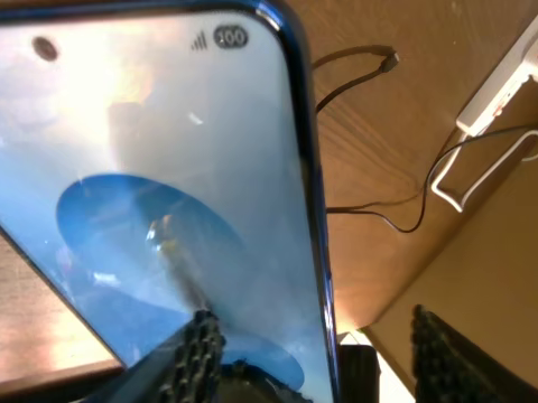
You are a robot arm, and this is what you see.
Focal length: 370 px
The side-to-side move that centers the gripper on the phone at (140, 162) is 3.1 cm to the left.
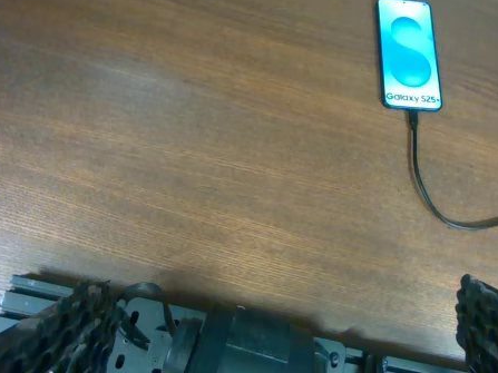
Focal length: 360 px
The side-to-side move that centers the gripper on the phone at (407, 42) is 14.7 cm to the right.
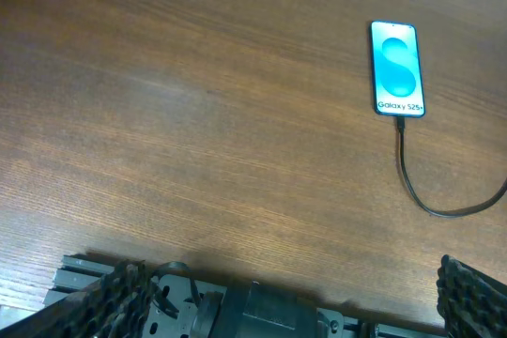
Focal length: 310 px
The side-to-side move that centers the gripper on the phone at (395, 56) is 14.8 cm to the right.
